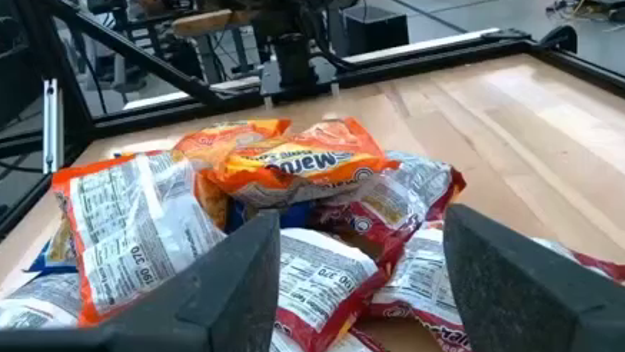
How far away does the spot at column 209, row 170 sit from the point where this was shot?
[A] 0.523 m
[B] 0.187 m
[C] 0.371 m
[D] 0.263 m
[C]
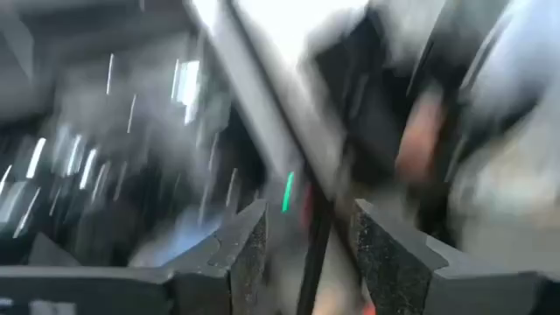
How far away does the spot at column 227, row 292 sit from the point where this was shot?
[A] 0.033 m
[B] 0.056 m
[B]
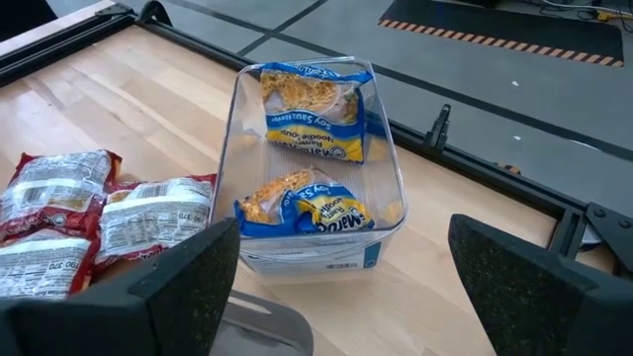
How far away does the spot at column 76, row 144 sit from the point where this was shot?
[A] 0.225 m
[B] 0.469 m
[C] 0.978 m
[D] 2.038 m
[B]
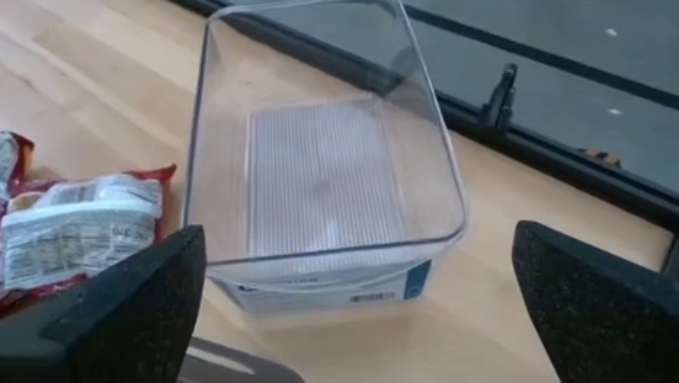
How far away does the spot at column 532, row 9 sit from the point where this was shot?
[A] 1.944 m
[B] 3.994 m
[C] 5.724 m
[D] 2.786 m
[A]
